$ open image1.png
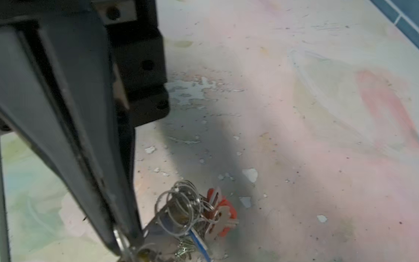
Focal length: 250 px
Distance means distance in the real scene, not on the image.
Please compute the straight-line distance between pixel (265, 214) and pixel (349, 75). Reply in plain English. I'd say 0.295m.
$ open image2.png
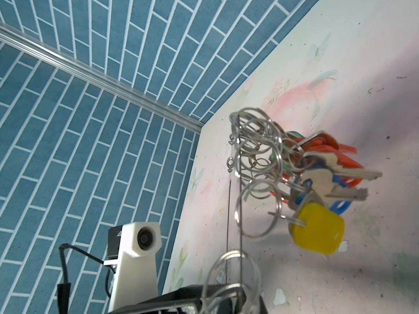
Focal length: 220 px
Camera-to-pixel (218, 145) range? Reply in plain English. 0.614m.
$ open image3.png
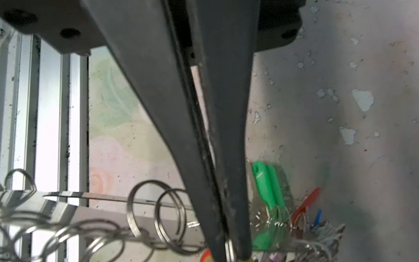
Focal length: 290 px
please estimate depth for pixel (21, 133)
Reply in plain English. It's 0.277m away.
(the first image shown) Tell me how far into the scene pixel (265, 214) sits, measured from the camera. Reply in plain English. Its depth is about 0.274m.
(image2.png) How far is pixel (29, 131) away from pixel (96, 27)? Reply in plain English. 0.314m or so.
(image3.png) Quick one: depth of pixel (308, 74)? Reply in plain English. Approximately 0.262m.
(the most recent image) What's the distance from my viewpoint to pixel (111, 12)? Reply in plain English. About 0.077m.
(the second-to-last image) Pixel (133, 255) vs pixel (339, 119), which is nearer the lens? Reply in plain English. pixel (133, 255)
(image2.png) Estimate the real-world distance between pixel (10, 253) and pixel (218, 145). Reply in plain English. Just about 0.553m.
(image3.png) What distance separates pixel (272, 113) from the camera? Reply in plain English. It's about 0.257m away.
